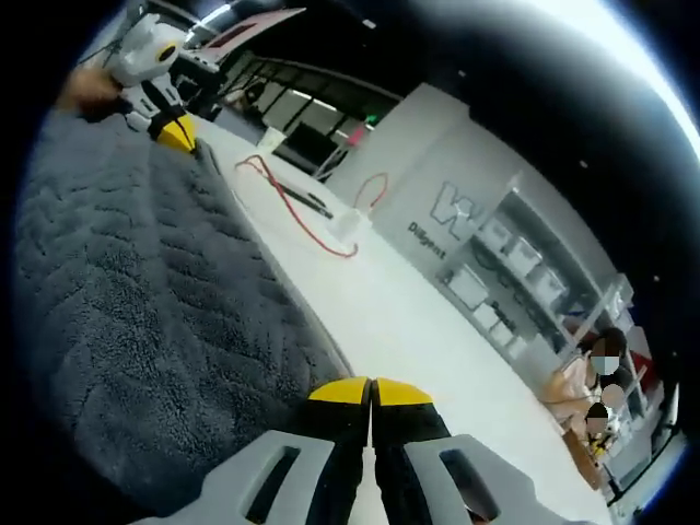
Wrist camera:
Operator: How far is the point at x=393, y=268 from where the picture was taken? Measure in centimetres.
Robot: 54.7 centimetres
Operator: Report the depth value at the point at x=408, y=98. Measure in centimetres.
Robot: 225.9 centimetres
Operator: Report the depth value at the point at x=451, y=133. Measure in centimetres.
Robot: 229.7 centimetres
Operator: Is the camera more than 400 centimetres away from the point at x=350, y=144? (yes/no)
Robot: No
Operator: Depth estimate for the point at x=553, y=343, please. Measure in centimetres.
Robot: 198.0 centimetres
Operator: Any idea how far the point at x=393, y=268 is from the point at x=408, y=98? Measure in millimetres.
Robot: 2798 millimetres
